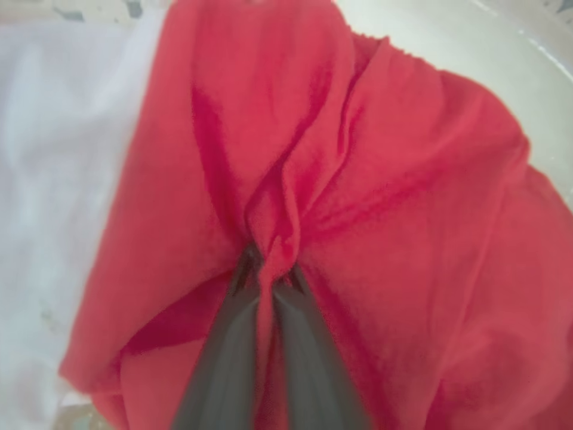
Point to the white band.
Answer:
(22,178)

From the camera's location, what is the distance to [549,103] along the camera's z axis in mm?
128

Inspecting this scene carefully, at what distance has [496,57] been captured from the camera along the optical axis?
0.130 m

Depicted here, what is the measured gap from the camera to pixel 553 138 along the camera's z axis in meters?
0.134

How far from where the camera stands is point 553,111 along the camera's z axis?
128 millimetres

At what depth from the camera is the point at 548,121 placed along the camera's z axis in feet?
0.433

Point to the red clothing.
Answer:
(369, 196)
